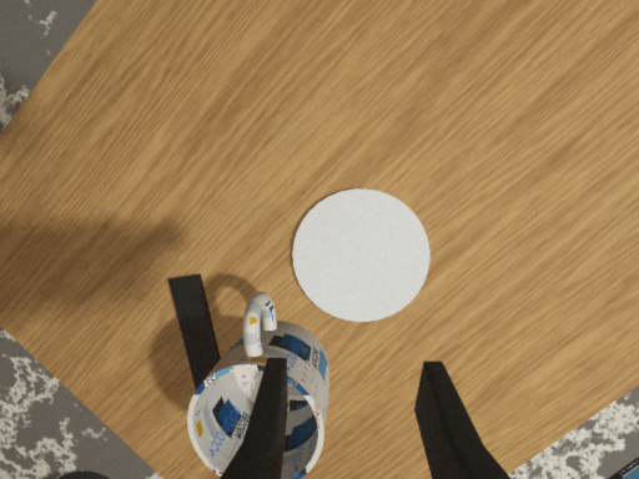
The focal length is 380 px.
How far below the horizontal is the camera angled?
About 78 deg
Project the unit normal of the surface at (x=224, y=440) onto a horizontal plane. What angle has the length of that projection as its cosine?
About 1 deg
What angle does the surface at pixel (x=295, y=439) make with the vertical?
About 2 deg
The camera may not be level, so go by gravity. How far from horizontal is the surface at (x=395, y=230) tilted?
About 0 deg
